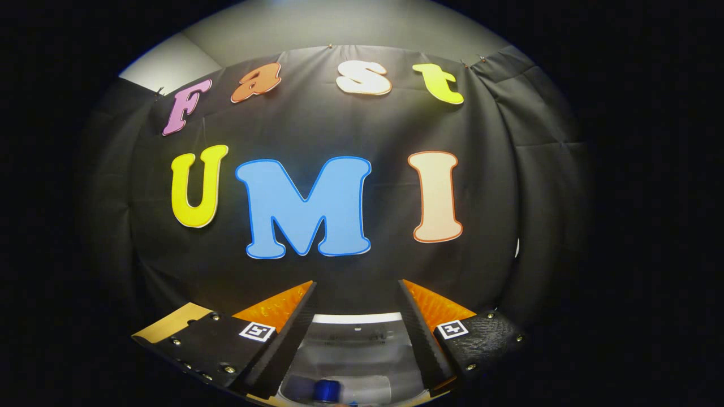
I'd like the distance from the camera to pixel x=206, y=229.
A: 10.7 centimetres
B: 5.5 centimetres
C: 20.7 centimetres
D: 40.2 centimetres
D
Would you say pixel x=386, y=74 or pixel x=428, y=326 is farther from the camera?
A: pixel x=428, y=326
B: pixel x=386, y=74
B
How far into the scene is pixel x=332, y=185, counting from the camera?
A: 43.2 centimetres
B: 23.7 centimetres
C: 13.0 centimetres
A
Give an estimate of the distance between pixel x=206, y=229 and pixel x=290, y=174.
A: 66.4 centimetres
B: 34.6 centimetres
B
